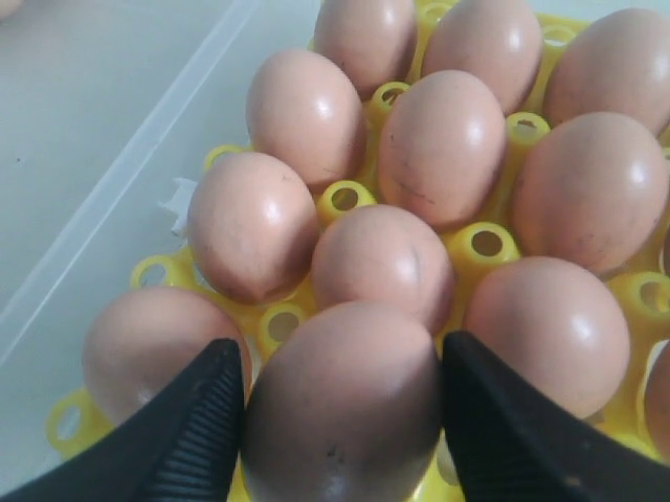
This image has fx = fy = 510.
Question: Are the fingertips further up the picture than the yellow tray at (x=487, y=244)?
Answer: no

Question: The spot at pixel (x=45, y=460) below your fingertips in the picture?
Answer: yes

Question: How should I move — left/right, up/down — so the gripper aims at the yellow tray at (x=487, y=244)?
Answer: right: 0.047 meters, up: 0.013 meters

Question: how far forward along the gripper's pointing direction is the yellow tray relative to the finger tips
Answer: 0.049 meters

